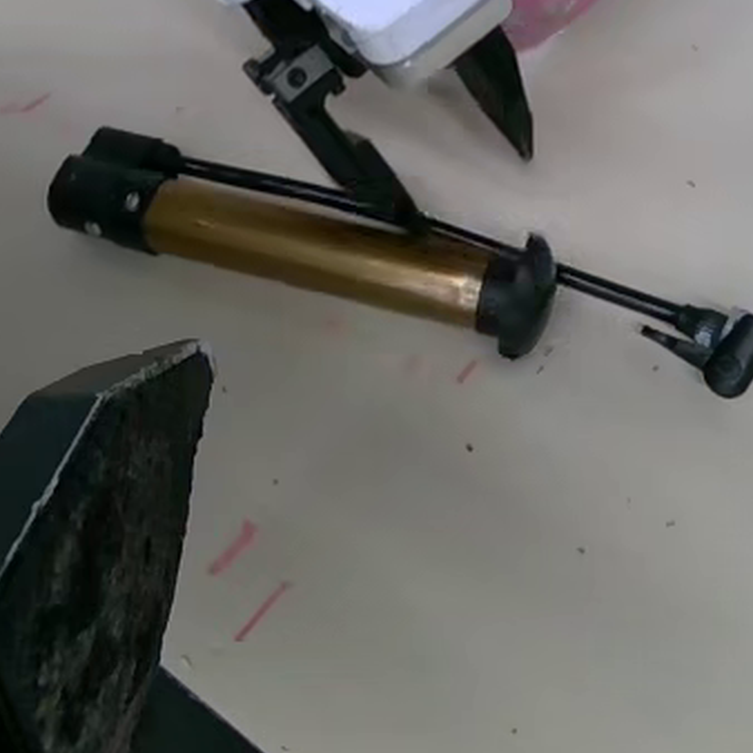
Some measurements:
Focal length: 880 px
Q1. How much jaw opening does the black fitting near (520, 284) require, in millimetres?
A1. 24mm.

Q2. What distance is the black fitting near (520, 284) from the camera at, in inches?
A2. 11in.

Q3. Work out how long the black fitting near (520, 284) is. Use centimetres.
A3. 4cm.

